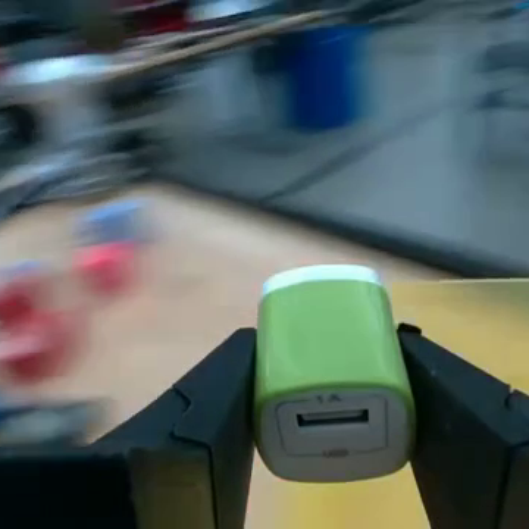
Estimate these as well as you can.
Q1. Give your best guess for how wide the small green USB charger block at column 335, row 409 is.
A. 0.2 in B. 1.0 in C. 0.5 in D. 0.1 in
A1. B

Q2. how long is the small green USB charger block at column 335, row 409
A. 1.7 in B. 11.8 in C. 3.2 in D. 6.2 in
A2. A

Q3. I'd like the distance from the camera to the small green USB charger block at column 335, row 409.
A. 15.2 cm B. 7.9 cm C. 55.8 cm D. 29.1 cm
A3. B

